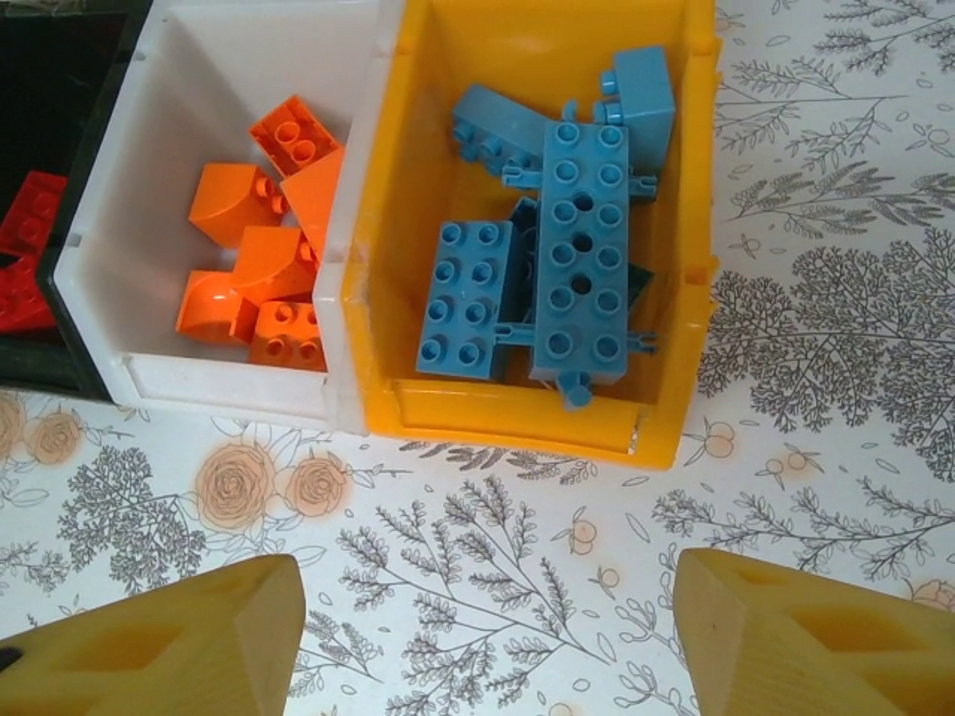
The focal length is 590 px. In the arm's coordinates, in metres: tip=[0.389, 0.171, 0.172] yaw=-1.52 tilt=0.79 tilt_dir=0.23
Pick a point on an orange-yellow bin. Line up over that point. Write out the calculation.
Orange-yellow bin: at (508, 419)
Where the gripper would land: (553, 566)
Gap right in the picture ≈ -0.011 m
Gap up in the picture ≈ 0.053 m
Picture right, in the arm's axes = (cos(yaw), sin(yaw)) = (cos(-1.52), sin(-1.52)) = (0.051, -0.999)
Picture up, in the arm's axes = (-sin(yaw), cos(yaw)) = (0.999, 0.051)
Move = gap right * picture right + gap up * picture up = -0.011 * (0.051, -0.999) + 0.053 * (0.999, 0.051) = (0.052, 0.014) m
Goal = tip + move = (0.389, 0.171) + (0.052, 0.014) = (0.441, 0.185) m
Distance to move = sqrt(0.052^2 + 0.014^2) = 0.054 m
Lined up before the move (within 0.02 m)? 0.054 >= 0.02, so no
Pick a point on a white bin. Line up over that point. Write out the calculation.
White bin: at (226, 45)
Where the gripper would land: (553, 566)
Gap right in the picture ≈ -0.134 m
Gap up in the picture ≈ 0.231 m
Picture right, in the arm's axes = (cos(yaw), sin(yaw)) = (cos(-1.52), sin(-1.52)) = (0.051, -0.999)
Picture up, in the arm's axes = (-sin(yaw), cos(yaw)) = (0.999, 0.051)
Move = gap right * picture right + gap up * picture up = -0.134 * (0.051, -0.999) + 0.231 * (0.999, 0.051) = (0.224, 0.146) m
Goal = tip + move = (0.389, 0.171) + (0.224, 0.146) = (0.613, 0.317) m
Distance to move = sqrt(0.224^2 + 0.146^2) = 0.267 m
Lined up before the move (within 0.02 m)? 0.267 >= 0.02, so no
